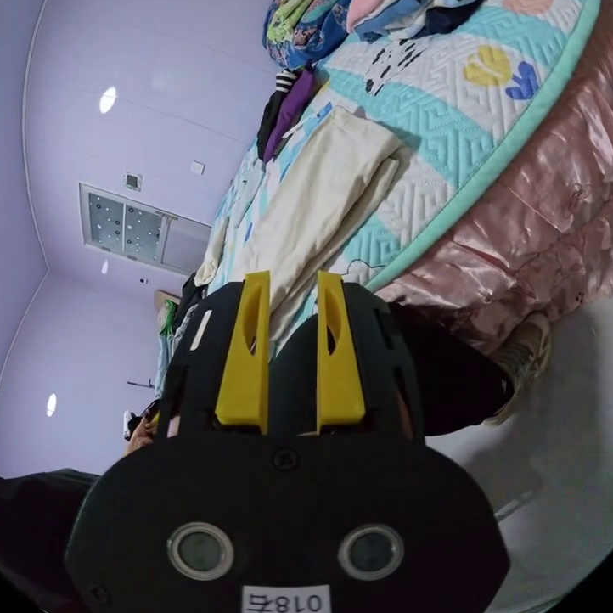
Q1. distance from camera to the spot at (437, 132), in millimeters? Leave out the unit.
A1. 172

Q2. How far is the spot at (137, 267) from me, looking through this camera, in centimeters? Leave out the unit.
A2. 248.2

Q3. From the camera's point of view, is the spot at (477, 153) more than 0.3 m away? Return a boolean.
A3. False

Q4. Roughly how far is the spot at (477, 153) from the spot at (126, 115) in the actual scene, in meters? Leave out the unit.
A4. 2.176

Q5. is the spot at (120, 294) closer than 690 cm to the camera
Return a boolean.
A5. True

